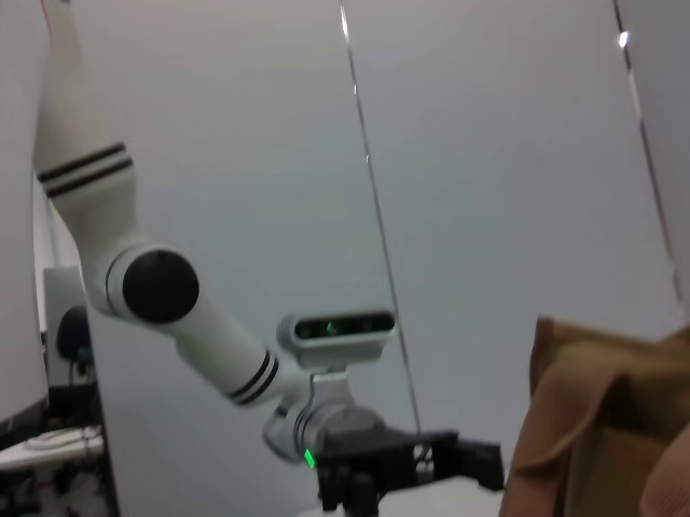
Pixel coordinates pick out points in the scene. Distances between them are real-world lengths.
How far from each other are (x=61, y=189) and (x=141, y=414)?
1.398 feet

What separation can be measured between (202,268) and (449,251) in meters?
0.33

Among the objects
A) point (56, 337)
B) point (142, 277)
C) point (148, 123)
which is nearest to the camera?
point (142, 277)

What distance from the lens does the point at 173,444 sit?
0.81 m

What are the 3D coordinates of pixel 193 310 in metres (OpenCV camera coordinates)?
(-0.121, 0.038, 0.497)

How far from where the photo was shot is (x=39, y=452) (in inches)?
71.65

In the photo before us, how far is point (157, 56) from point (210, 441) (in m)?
0.49

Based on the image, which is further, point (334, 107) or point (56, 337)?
point (56, 337)

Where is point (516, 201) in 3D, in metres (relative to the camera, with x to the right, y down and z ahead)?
(0.227, -0.080, 0.903)

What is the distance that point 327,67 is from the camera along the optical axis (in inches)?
34.43

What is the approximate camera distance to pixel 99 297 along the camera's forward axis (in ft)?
1.58

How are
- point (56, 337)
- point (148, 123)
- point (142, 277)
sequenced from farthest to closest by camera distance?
1. point (56, 337)
2. point (148, 123)
3. point (142, 277)

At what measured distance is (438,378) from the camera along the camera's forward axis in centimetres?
87.5

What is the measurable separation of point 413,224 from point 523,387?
10.54 inches

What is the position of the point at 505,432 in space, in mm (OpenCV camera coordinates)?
(206, 233, 885)

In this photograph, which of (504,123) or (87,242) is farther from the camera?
(504,123)

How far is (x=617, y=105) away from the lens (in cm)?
92.9

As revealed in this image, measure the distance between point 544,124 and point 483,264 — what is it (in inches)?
8.49

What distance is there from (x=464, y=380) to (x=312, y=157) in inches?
14.24

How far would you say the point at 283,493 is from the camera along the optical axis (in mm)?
830

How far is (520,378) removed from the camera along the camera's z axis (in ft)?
2.93

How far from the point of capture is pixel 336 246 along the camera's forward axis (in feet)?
2.83

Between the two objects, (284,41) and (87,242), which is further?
(284,41)
